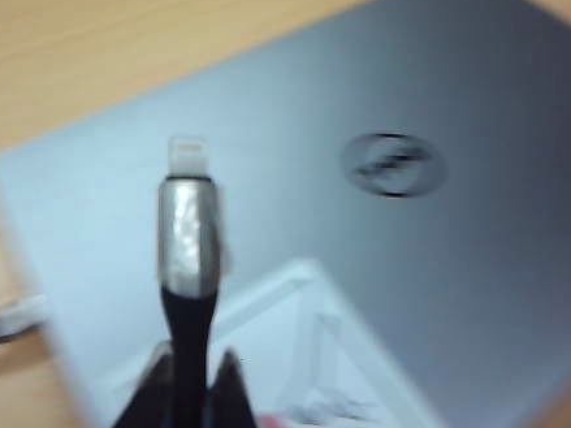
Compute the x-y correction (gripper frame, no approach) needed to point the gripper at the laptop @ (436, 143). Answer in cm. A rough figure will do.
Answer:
10 centimeters to the right, 6 centimeters down
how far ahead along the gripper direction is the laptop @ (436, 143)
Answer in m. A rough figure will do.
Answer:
0.19 meters
